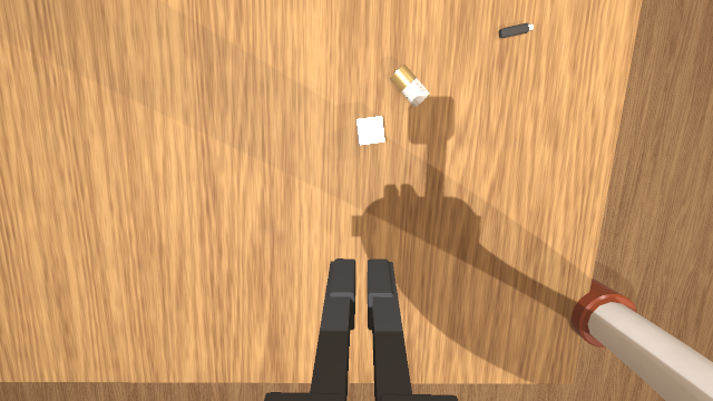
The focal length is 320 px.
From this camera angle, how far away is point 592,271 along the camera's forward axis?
49.3cm

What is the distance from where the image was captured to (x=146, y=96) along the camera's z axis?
1.398 feet

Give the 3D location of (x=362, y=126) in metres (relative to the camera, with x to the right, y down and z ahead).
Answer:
(0.008, -0.094, 0.410)

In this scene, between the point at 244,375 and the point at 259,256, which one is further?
the point at 244,375

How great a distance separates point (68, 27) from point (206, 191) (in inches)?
10.22

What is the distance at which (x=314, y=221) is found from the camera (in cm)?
46.5

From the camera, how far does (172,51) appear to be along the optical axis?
41.7cm

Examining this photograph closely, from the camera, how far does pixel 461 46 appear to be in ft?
1.397

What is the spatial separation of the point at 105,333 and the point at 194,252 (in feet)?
0.633

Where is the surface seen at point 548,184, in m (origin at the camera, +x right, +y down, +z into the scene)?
(0.276, -0.023, 0.465)

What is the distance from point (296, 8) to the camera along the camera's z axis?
411 millimetres

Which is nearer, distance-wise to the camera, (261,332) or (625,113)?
(261,332)

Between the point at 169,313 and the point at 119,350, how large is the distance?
10.2cm

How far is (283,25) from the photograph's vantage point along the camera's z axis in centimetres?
41.4

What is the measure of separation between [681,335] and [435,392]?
114.2 centimetres

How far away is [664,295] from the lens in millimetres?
1425

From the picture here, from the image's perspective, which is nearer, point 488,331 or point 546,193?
point 546,193

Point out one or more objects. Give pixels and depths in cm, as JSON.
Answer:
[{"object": "battery", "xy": [409, 86], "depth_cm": 40.9}, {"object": "cube", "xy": [370, 130], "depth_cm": 41.1}, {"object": "plug", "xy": [515, 30], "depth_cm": 41.6}]
